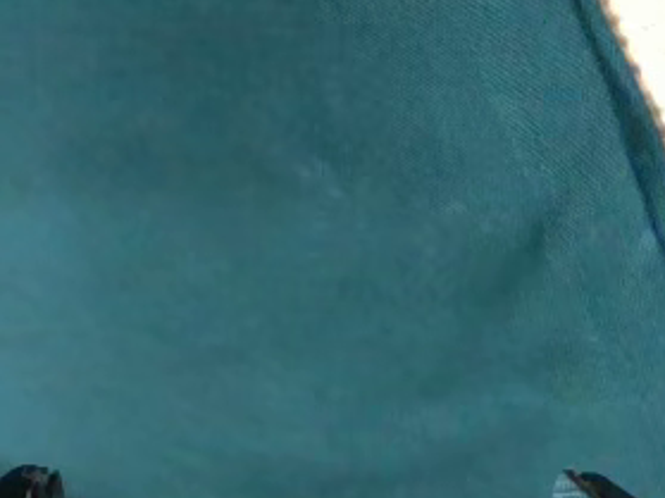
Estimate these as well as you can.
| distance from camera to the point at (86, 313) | 24.8 cm |
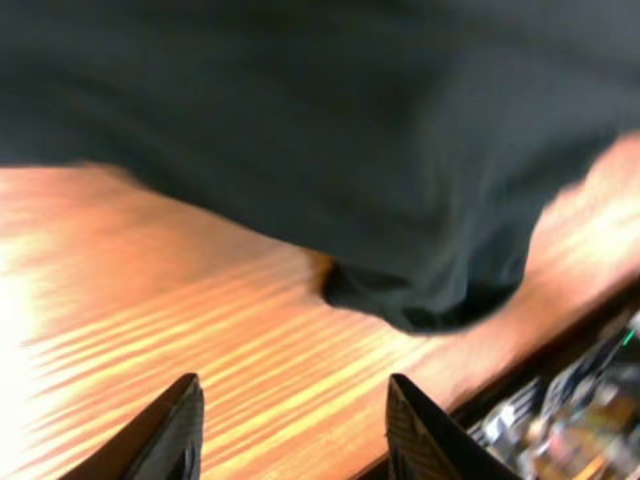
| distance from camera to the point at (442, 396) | 33.3 cm |
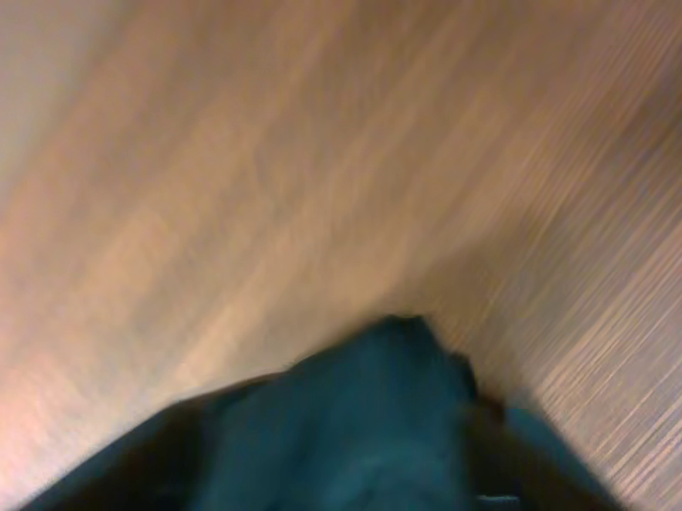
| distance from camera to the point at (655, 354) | 21.2 cm |
